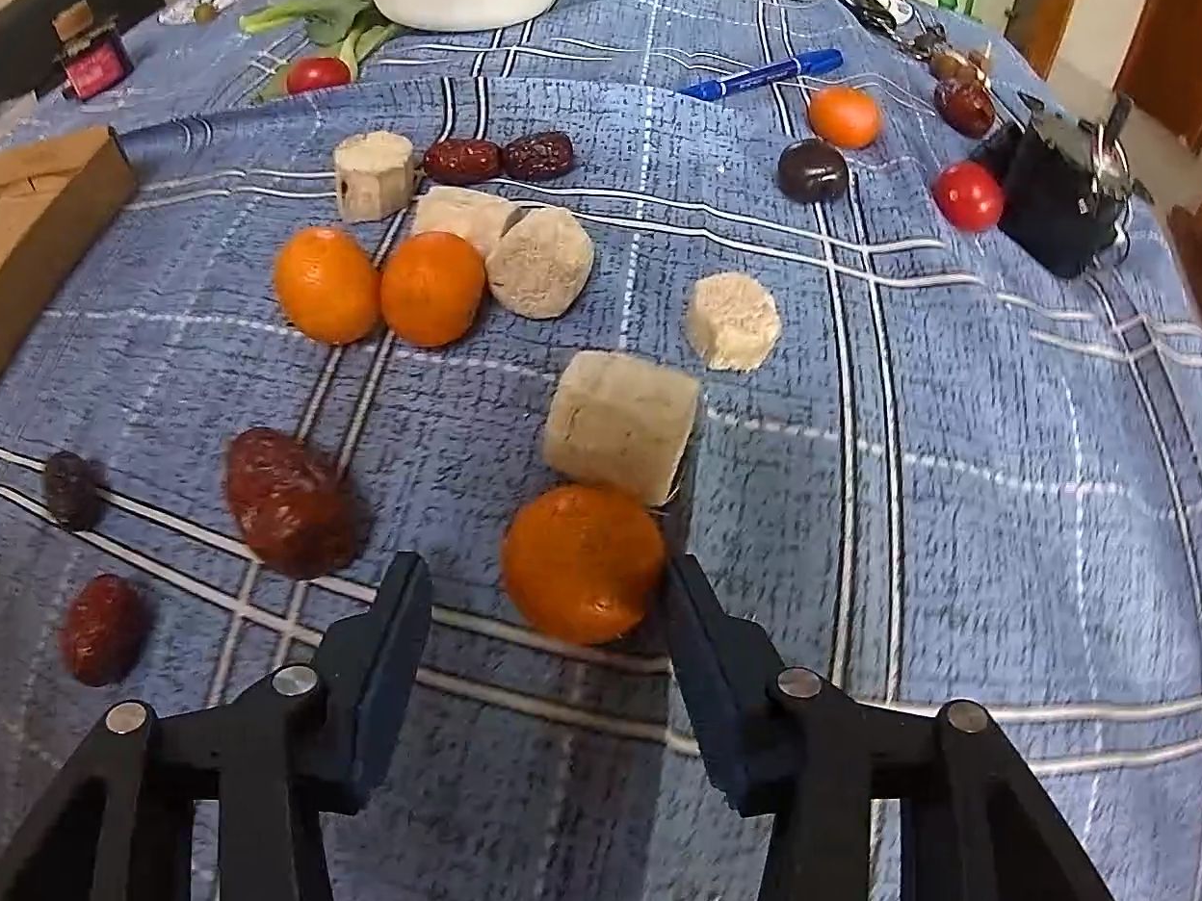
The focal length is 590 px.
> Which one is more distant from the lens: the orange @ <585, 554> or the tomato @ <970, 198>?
tomato
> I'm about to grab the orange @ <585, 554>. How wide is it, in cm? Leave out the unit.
3.2
